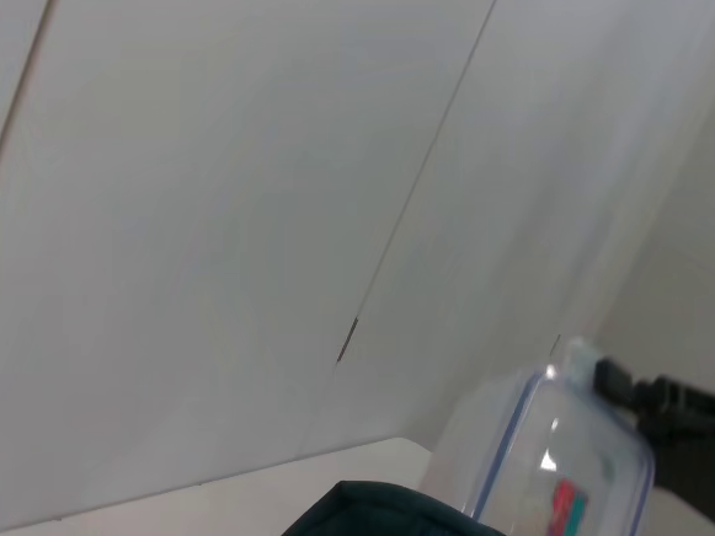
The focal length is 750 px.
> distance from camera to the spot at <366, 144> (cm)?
Its depth is about 54.1 centimeters.
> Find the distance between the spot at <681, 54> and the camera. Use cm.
Estimated at 112.8 centimeters.
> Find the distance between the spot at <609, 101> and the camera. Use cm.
That's 95.1 centimeters.
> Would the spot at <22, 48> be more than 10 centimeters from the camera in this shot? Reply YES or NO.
YES
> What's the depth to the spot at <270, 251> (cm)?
Looks like 50.1 centimeters.
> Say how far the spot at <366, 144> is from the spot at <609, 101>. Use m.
Roughly 0.526 meters.
